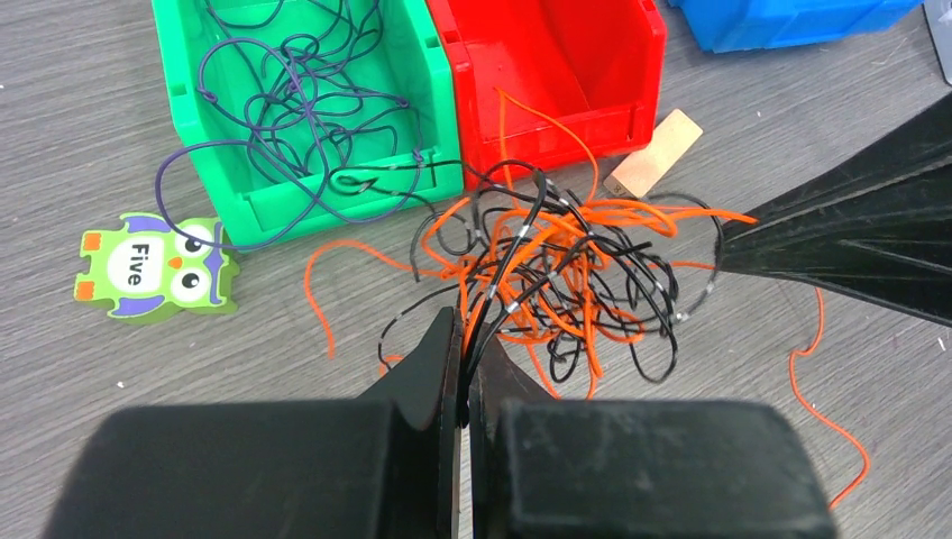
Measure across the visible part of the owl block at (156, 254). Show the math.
Physical span ≈ 5.3 cm
Endpoints: (156, 216), (156, 321)
Span in the image = 321 - 216 = 105 px
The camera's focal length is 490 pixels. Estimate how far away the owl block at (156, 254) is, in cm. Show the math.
Depth = focal length * physical span / span in the image = 490 * 5.3 / 105 = 24.7 cm
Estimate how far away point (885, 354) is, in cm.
30.9
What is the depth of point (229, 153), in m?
0.233
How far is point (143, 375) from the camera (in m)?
0.240
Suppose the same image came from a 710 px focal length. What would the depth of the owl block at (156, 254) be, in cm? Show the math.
Depth = focal length * physical span / span in the image = 710 * 5.3 / 105 = 35.8 cm
